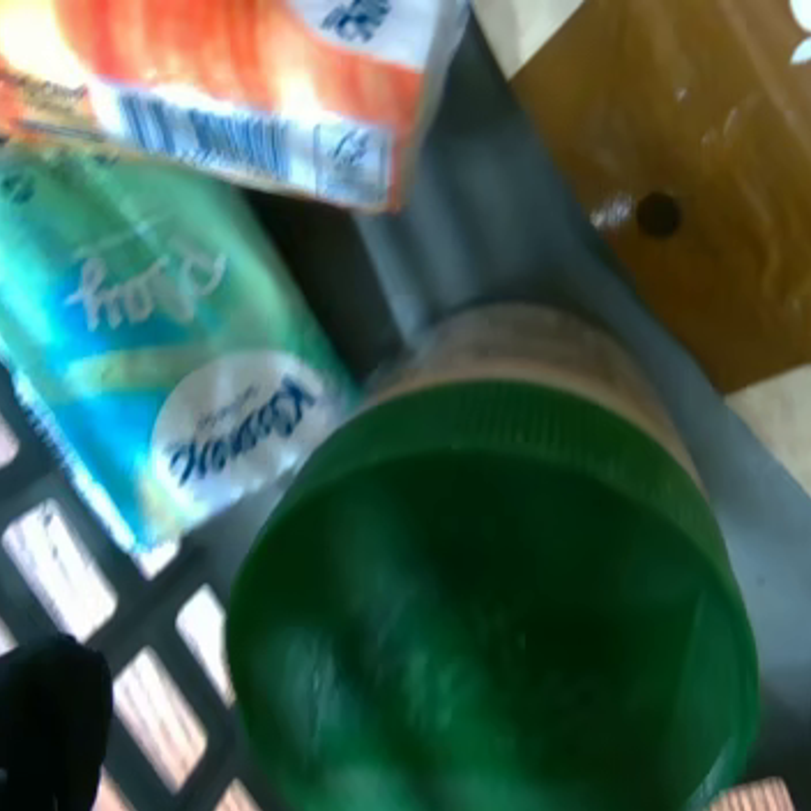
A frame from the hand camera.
**If this photo were mirrored side-to-side, on which side of centre would the teal pack near (111, 266) be: right or left?**
right

**Taking horizontal pixel position as a number rising toward the right, does the teal pack near (111, 266) score lower than the orange pack near (270, 91)?**
yes

**In a coordinate system for this image where y increases upward, would the teal pack near (111, 266) get a lower y value than the orange pack near (270, 91)?**
yes

**Which way must the camera pan, left or right, for the orange pack near (270, 91) to leave the frame without ever passing the middle?**
right

